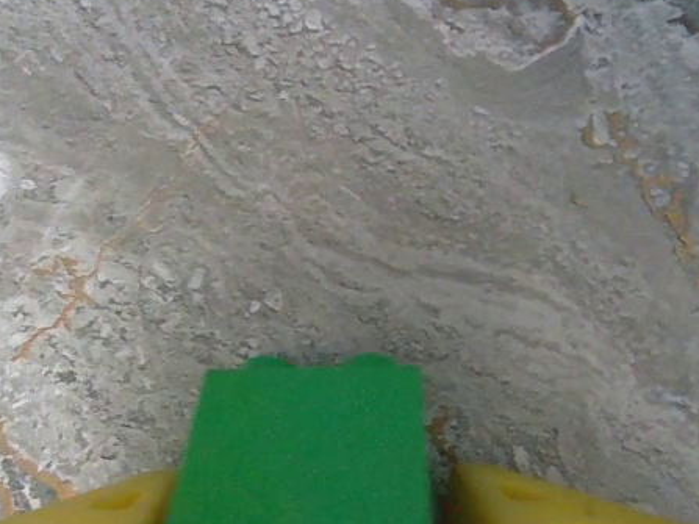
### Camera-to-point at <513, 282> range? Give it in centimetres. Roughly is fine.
10 cm

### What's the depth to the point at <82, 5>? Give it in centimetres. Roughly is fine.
11 cm

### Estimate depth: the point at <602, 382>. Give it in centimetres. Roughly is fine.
9 cm

